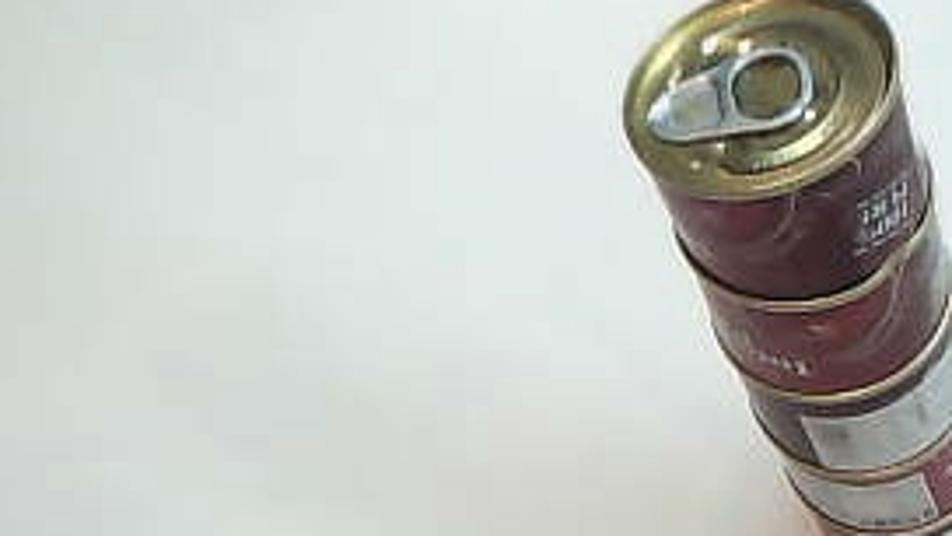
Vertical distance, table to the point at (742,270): 15.3 cm
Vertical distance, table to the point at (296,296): 0.0 cm
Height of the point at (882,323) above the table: 12.6 cm
